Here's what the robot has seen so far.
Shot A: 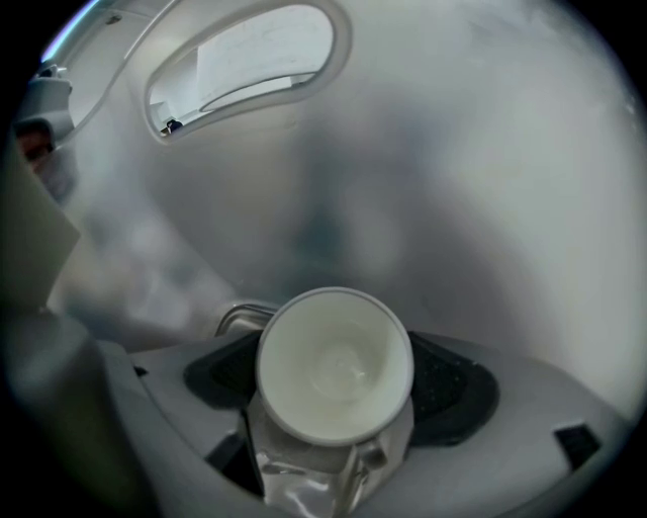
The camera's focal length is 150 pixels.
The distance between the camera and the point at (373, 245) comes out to 22.0 centimeters.
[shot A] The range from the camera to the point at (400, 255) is 21.6 centimeters.
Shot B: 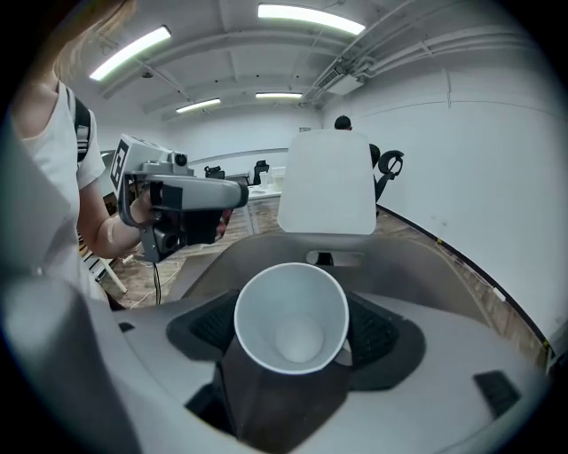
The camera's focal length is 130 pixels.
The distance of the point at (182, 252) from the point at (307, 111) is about 557.4 centimeters.
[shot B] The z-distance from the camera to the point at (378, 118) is 202.0 centimeters.
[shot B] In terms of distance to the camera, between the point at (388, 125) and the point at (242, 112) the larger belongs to the point at (242, 112).
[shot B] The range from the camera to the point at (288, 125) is 408.1 centimeters.
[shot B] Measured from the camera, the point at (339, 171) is 17.7 centimeters away.
